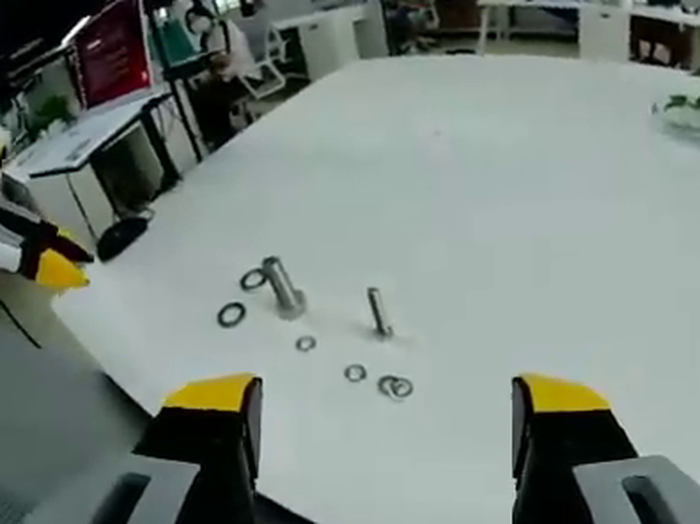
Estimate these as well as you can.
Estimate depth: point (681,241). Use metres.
Roughly 0.30 m.
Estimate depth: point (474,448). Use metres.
Roughly 0.24 m.
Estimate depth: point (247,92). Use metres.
Roughly 2.35 m.
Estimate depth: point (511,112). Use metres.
Roughly 0.62 m.
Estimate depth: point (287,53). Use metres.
Roughly 3.55 m.
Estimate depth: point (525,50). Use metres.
Roughly 3.40 m.
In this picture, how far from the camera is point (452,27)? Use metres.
Roughly 4.23 m.
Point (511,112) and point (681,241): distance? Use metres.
Roughly 0.42 m.
